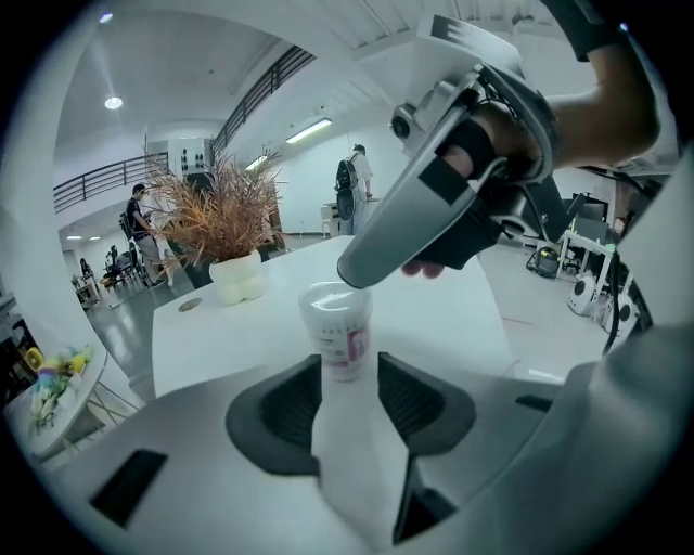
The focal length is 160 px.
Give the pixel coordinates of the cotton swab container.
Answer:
(338,324)

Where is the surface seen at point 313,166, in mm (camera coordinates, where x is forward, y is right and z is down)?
(3247, -775, -2520)

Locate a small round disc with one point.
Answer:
[191,306]

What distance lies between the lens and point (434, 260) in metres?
0.121

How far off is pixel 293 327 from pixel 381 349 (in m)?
0.121

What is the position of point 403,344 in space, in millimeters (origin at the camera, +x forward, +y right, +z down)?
(167, 61, 73)

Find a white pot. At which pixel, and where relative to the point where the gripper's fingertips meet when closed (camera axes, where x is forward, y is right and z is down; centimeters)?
[236, 275], offset (14.0, -19.9, -5.6)

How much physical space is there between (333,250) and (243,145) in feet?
14.660

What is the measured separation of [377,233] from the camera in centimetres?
8.9

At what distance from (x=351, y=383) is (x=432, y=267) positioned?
0.122 meters

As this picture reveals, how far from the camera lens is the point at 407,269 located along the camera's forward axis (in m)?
0.125

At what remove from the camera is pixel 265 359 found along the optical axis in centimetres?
16.3

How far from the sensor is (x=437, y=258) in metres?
0.120

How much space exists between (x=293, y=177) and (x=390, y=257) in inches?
180.69

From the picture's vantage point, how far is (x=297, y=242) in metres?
3.491

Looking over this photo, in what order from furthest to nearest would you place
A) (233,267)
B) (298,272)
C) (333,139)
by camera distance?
(333,139), (298,272), (233,267)

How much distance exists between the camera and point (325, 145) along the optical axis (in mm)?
2897

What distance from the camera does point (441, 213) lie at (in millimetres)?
81

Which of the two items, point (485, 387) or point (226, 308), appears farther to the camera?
point (226, 308)
